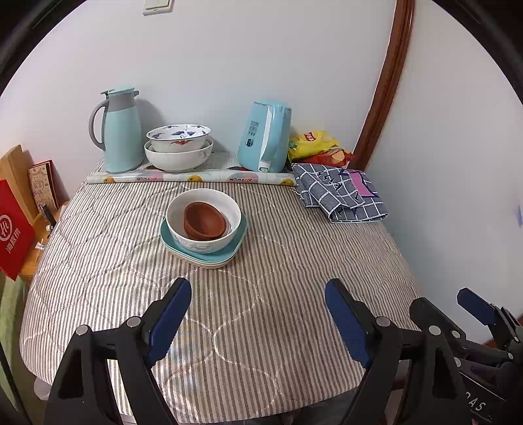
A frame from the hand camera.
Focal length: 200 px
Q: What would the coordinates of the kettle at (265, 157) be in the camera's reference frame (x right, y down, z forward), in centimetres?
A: (1.9, -17.8, 48.9)
